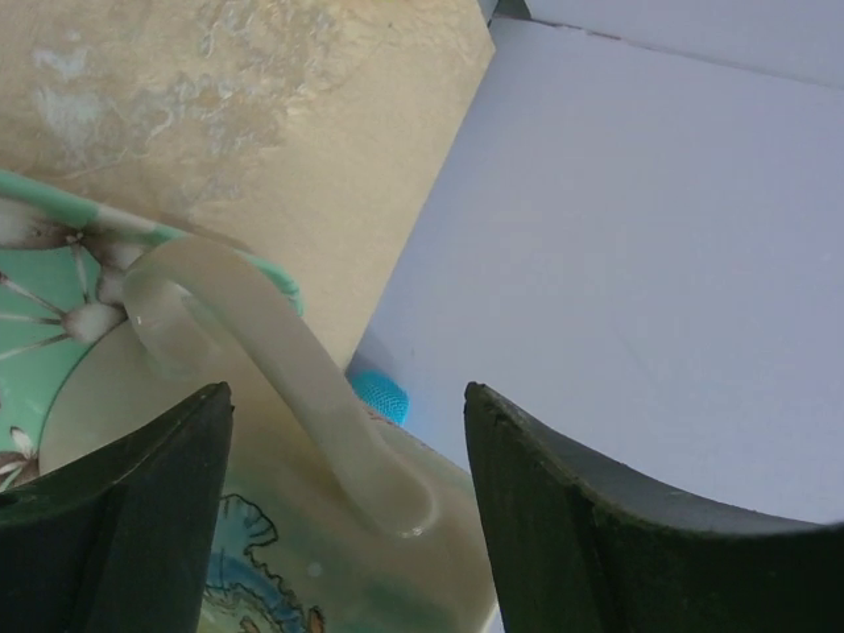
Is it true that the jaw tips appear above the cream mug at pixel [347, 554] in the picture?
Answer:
yes
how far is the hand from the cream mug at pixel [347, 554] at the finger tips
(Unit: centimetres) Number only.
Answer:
3.2
